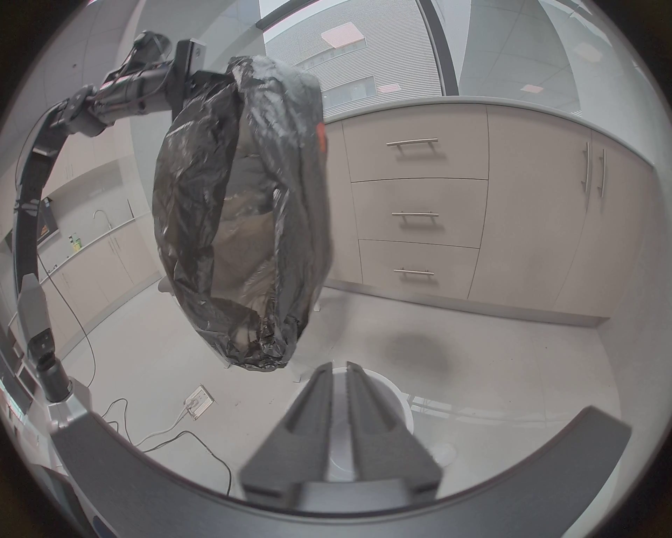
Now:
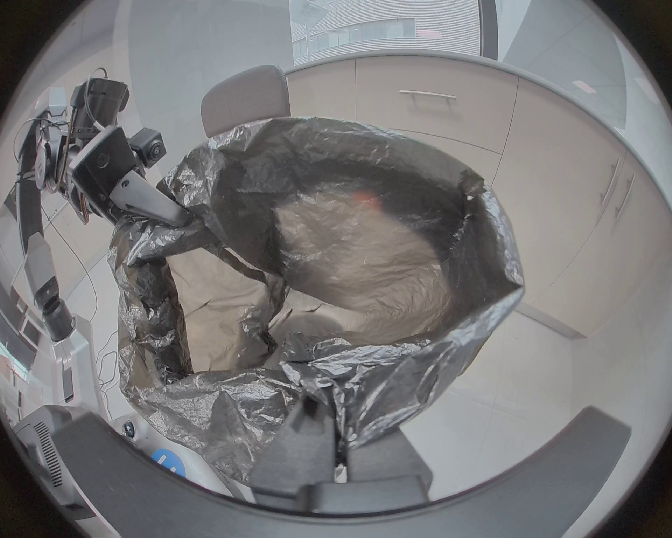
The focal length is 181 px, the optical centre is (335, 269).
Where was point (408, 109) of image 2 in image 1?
[396, 159]
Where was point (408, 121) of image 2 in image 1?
[398, 169]
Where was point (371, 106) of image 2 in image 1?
[361, 162]
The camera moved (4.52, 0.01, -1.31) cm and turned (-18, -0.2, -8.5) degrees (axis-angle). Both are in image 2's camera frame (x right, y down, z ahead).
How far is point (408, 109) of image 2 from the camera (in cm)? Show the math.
Match in image 1: (396, 159)
Lens distortion: too large to triangulate
Estimated depth: about 38.7 cm
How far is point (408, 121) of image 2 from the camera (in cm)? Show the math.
Match in image 1: (398, 169)
Lens distortion: too large to triangulate
Estimated depth: about 40.9 cm
